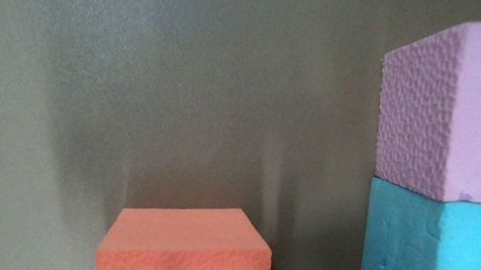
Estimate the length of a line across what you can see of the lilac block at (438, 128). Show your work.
Physical span: about 6.0 cm
Endpoints: (438, 32), (438, 200)
Span in pixels = 200 - 32 = 168 px
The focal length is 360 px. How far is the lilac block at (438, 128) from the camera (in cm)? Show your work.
Depth = focal length * physical span / span in pixels = 360 * 6.0 / 168 = 12.9 cm
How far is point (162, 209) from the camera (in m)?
0.177
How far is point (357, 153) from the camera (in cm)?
17.8
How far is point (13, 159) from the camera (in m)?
0.168
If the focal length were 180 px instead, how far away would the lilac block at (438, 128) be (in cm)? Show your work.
Depth = focal length * physical span / span in pixels = 180 * 6.0 / 168 = 6.4 cm
